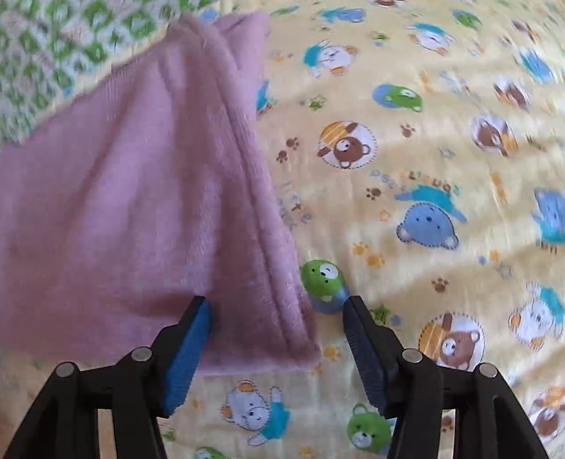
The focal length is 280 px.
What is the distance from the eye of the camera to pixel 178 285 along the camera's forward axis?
12.3cm

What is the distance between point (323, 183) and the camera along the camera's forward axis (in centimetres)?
14.7

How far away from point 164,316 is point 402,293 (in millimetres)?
114

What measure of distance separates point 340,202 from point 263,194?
0.04 metres

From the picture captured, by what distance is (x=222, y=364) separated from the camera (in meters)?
0.12

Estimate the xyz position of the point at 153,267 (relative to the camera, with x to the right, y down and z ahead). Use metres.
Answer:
(-0.065, 0.019, 0.128)

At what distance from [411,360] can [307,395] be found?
62mm

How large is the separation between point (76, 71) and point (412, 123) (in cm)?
45.8

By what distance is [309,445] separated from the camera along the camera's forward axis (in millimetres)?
100

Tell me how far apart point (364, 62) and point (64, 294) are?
0.841ft

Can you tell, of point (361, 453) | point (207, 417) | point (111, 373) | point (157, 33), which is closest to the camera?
point (111, 373)

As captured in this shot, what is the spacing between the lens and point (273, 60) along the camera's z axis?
0.18m

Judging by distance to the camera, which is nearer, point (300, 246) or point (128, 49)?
point (300, 246)

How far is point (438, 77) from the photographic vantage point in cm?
14.4

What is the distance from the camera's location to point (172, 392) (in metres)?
0.06

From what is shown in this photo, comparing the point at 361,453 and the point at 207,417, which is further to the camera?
the point at 207,417

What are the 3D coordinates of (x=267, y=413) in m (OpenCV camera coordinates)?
(-0.007, 0.089, 0.111)

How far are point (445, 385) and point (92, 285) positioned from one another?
0.18 metres

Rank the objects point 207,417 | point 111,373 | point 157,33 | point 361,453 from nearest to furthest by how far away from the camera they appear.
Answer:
point 111,373, point 361,453, point 207,417, point 157,33

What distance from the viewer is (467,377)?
0.201 ft

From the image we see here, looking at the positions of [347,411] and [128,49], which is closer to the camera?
[347,411]

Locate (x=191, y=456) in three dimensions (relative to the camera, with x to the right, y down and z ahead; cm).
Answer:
(-5.0, 12.6, 10.8)

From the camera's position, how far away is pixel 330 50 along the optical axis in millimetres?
169
